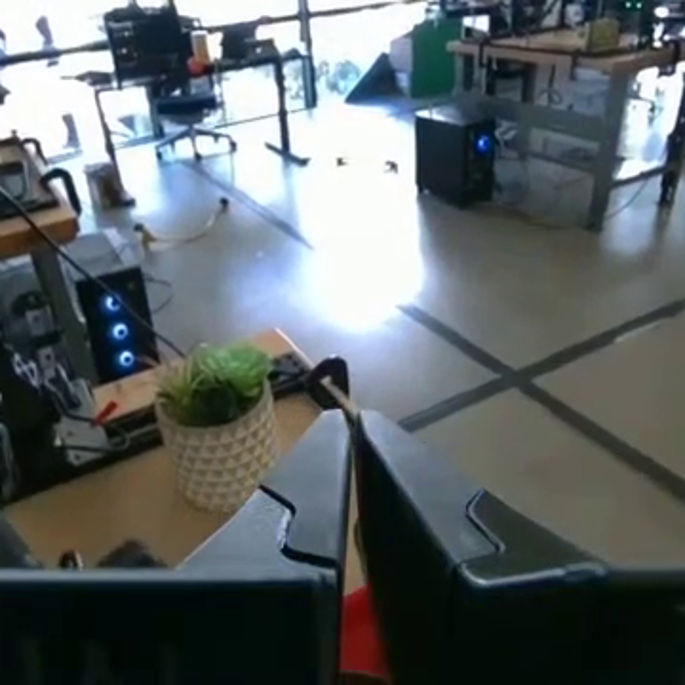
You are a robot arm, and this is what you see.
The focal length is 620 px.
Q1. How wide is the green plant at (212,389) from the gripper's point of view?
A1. Approximately 12cm.

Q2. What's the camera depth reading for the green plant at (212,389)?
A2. Somewhere near 68cm.

